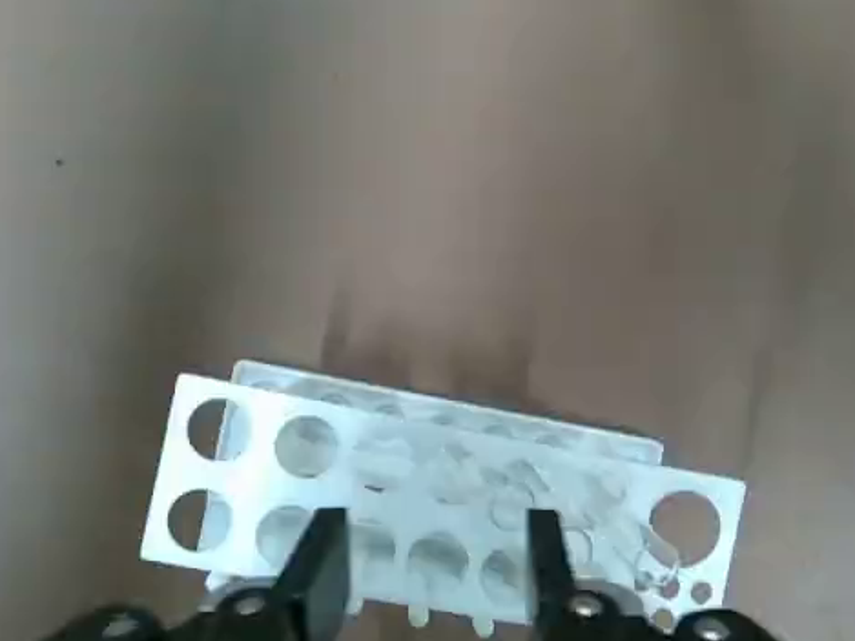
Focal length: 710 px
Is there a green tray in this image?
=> nope
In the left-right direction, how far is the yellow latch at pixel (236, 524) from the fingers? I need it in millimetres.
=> I can't tell, because I don't see any yellow latch.
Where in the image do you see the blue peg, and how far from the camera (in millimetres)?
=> This image doesn't seem to have a blue peg in it.
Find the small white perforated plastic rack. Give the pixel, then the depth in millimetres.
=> (438, 490), 268 millimetres
